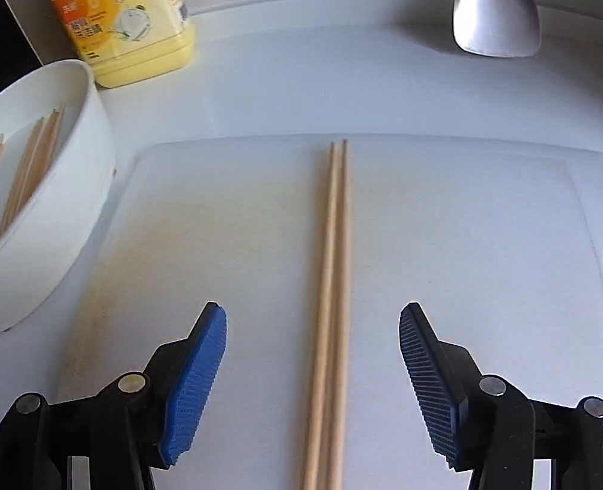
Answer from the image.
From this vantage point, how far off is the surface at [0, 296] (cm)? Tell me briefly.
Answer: Looks like 18.7 cm.
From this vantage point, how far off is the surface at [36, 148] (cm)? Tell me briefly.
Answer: Looks like 30.6 cm.
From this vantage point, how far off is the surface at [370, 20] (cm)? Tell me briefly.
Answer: Looks like 35.9 cm.
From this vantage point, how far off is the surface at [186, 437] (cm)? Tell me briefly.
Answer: Looks like 7.5 cm.
